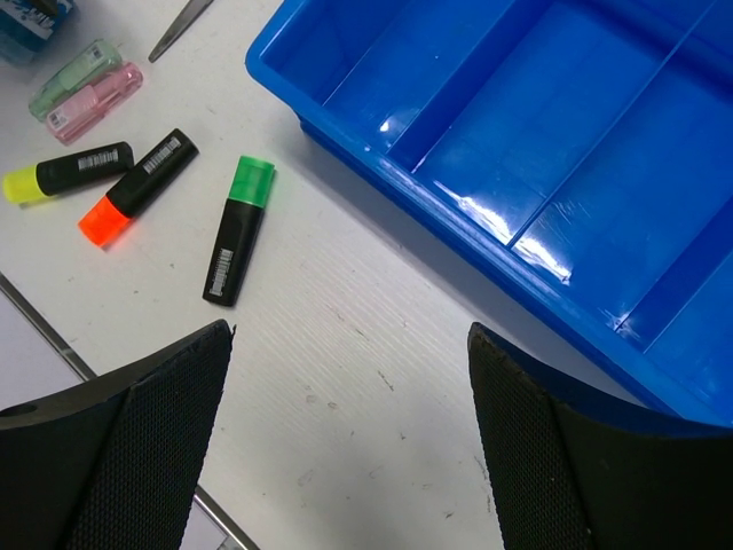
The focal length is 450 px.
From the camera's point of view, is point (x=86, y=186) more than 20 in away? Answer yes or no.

No

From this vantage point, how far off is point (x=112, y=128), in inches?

13.8 in

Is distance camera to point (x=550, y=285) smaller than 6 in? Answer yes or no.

No

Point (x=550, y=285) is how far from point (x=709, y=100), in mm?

182 mm

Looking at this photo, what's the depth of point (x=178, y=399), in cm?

10.9 cm

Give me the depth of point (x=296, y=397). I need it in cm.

30.5 cm

